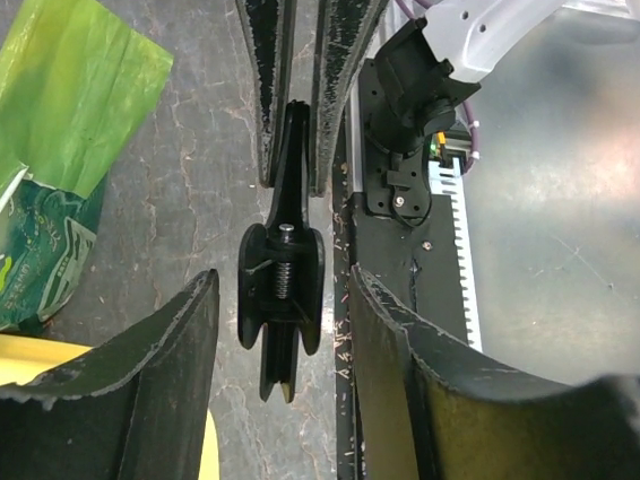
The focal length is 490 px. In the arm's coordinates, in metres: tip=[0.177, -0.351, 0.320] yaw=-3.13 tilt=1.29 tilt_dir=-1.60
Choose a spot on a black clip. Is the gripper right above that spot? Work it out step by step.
Black clip: pixel (280, 249)
Where the gripper would land: (284, 280)
Gap right in the image ≈ -0.003 m
Gap up in the image ≈ 0.005 m
Image right, in the arm's axes = (cos(yaw), sin(yaw)) = (cos(-3.13), sin(-3.13)) = (-1.000, -0.012)
Image up, in the arm's axes = (-sin(yaw), cos(yaw)) = (0.012, -1.000)
Move = gap right * image right + gap up * image up = -0.003 * (-1.000, -0.012) + 0.005 * (0.012, -1.000) = (0.003, -0.005) m
Target = tip + move = (0.177, -0.351) + (0.003, -0.005) = (0.180, -0.356) m
Distance to move = sqrt(0.003^2 + (-0.005)^2) = 0.006 m
Lined up (within 0.02 m)? 0.006 < 0.02, so yes
